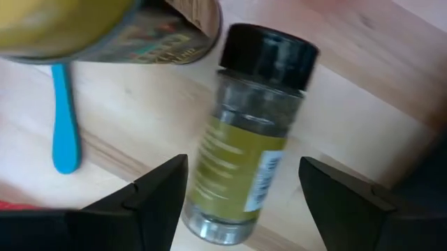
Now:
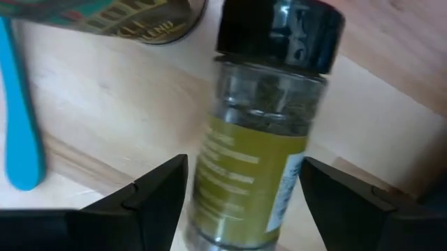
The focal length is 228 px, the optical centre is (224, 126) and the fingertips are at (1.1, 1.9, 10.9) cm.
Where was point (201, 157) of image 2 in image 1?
[201, 147]
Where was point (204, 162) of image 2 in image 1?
[202, 151]
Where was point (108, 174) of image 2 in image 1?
[129, 164]
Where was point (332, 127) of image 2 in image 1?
[316, 127]
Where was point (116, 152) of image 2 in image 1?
[136, 145]
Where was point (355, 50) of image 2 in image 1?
[335, 62]
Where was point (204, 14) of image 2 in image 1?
[218, 41]
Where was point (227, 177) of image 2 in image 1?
[218, 163]
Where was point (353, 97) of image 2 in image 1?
[335, 102]
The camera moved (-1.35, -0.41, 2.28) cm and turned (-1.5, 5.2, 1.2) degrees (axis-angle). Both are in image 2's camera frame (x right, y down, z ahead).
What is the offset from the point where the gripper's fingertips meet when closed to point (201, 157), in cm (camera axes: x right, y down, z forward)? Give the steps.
Same point in image 1: (201, 147)
Lens distortion: small
Corrected for the turn = (201, 147) rotated by (1.5, -5.2, -1.2) degrees = (180, 142)
Parallax in x = 180 − 201 = -21 px
Pixels from centre = 180 − 224 = -44 px
Depth = (focal length × move right − pixels from centre × move ahead) ÷ parallax = (228 × (-1.35) − (-44) × 2.28) ÷ (-21) = (-307.8 − (-100.32)) ÷ (-21) = -207.48 ÷ (-21) = 9.9 cm
Right of the camera = (x − centre x) × depth ÷ focal length = (201 − 224) × 9.9 ÷ 228 = -1.0 cm
Down from the camera = (y − centre y) × depth ÷ focal length = (157 − 126) × 9.9 ÷ 228 = 1.3 cm
From the fingertips = (right, down, depth) − fingertips = (-1.0, 1.3, 9.9) − (1.1, 1.9, 10.9) = (-2.1, -0.6, -1.0) cm
Between the fingers? maybe
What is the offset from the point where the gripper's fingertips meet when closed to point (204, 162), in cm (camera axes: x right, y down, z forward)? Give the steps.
Same point in image 1: (202, 151)
Lens distortion: small
Corrected for the turn = (202, 151) rotated by (1.5, -5.2, -1.2) degrees = (181, 146)
Parallax in x = 181 − 204 = -23 px
Pixels from centre = 181 − 224 = -43 px
Depth = (focal length × move right − pixels from centre × move ahead) ÷ parallax = (228 × (-1.35) − (-43) × 2.28) ÷ (-23) = (-307.8 − (-98.04)) ÷ (-23) = -209.76 ÷ (-23) = 9.1 cm
Right of the camera = (x − centre x) × depth ÷ focal length = (204 − 224) × 9.1 ÷ 228 = -0.8 cm
Down from the camera = (y − centre y) × depth ÷ focal length = (162 − 126) × 9.1 ÷ 228 = 1.4 cm
From the fingertips = (right, down, depth) − fingertips = (-0.8, 1.4, 9.1) − (1.1, 1.9, 10.9) = (-1.9, -0.5, -1.8) cm
Between the fingers? maybe
